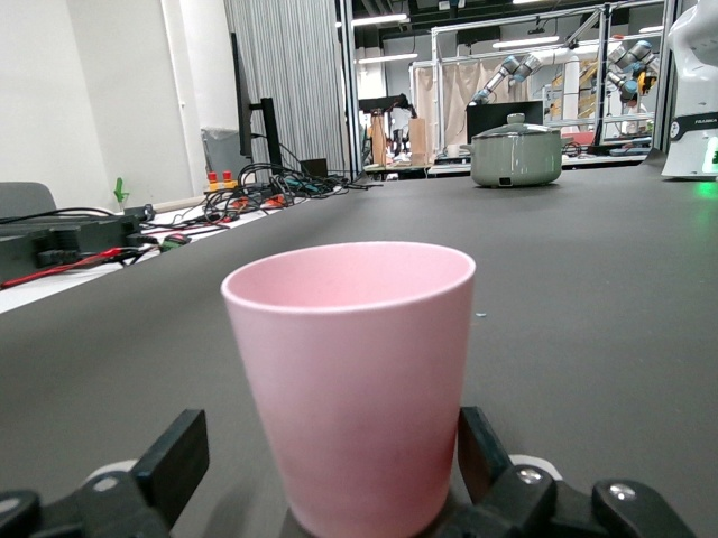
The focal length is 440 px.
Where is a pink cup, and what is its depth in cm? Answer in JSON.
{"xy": [352, 330], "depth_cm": 9.8}
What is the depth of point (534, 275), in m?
0.39
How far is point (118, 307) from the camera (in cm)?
38.9
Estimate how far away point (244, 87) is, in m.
1.30
